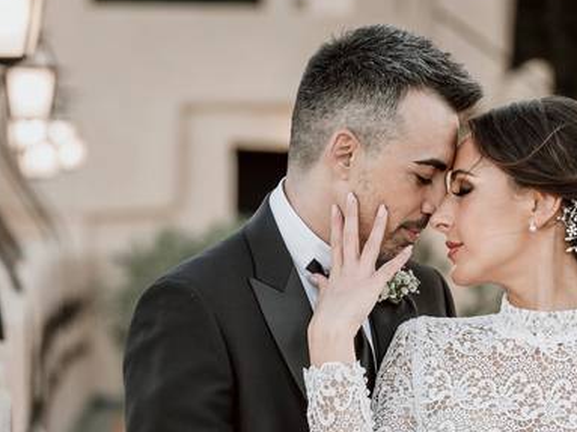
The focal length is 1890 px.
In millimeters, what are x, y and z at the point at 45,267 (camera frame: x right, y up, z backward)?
(-1836, -387, -14205)

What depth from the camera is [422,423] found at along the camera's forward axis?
3.30 metres

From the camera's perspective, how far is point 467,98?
3533 mm

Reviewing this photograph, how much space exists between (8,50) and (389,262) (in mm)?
4016

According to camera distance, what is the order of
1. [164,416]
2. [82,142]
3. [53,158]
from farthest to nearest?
[82,142]
[53,158]
[164,416]

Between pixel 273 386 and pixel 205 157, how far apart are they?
53.9ft

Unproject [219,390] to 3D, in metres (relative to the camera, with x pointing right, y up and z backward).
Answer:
(-0.12, -0.30, -3.28)

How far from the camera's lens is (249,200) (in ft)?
67.1

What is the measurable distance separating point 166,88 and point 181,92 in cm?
16

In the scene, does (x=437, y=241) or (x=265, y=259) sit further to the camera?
(x=437, y=241)

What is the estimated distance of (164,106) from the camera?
63.9ft

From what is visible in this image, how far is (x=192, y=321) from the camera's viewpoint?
3.33 meters

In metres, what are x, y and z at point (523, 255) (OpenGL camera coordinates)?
(0.42, -0.07, -3.45)

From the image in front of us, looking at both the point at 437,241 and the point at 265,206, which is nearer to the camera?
the point at 265,206

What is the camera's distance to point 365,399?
3160mm

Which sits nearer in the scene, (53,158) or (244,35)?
(53,158)

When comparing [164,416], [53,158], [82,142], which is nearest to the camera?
[164,416]

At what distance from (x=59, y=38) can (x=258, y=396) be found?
1632 cm

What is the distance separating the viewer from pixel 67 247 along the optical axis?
62.3ft

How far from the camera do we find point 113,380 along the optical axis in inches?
739

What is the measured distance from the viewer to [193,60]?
19465 mm

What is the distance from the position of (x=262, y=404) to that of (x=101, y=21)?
53.5 ft

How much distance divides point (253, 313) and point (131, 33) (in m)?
16.3
